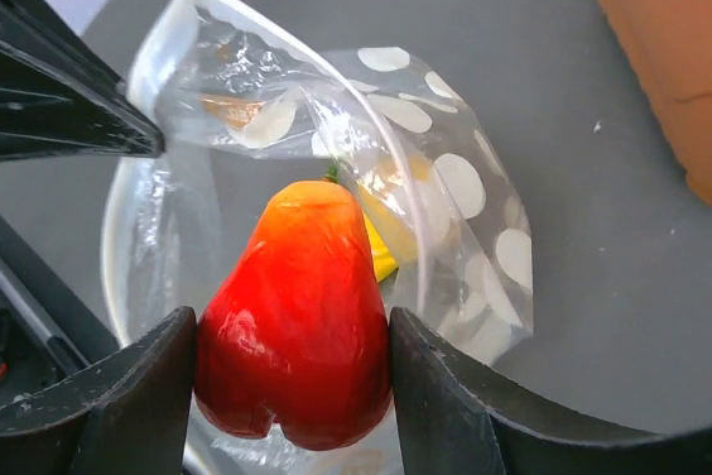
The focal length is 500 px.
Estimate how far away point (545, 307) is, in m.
0.275
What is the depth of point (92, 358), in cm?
40.9
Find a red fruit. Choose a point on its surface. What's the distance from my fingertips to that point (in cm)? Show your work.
Where the fingertips would meet: at (295, 317), depth ≈ 14.9 cm
Red fruit: at (292, 329), depth ≈ 12.7 cm
Ahead = object depth − fingertip depth = 12.7 − 14.9 = -2.2 cm
Right of the fingertips ≈ 0.0 cm
Down from the fingertips ≈ 0.0 cm
Distance = √(ahead² + right² + down²) = √((-2.2)² + 0.0² + 0.0²) = 2.2 cm
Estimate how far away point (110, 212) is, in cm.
20.4
